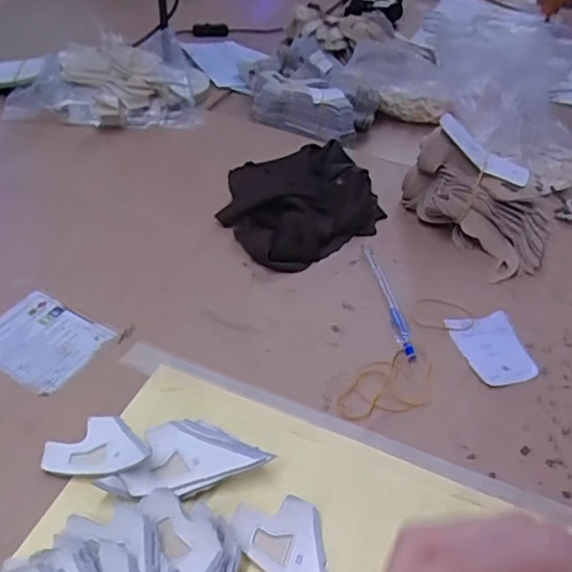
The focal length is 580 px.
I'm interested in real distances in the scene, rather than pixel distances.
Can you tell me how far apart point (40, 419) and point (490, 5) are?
1411 mm

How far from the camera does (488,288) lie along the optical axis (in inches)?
20.77

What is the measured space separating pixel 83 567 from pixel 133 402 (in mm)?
122

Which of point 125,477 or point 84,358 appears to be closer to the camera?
point 125,477

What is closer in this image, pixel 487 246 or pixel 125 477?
pixel 125 477

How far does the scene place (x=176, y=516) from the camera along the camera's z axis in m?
0.333

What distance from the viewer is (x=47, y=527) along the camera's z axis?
349 millimetres

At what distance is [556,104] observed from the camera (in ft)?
3.090

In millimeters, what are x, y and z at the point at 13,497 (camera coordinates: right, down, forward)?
(-168, 130, 361)

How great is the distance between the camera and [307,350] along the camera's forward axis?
46.3 cm

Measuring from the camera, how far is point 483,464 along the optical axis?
0.400 m

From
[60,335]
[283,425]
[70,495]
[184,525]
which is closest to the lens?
[184,525]

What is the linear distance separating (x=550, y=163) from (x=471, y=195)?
0.873 ft

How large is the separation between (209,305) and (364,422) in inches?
6.36

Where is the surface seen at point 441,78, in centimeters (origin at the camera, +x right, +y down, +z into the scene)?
(23.1, -30.9, 85.8)

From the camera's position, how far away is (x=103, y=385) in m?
0.422

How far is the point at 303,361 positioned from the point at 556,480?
0.195m

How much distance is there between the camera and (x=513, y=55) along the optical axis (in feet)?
2.504

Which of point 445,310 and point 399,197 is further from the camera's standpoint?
point 399,197

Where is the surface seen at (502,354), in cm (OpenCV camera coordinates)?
(17.7, 5.6, 47.1)

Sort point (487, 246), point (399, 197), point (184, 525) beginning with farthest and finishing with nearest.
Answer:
point (399, 197) → point (487, 246) → point (184, 525)

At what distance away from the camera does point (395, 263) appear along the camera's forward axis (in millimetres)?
543

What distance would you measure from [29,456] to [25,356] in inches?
3.33
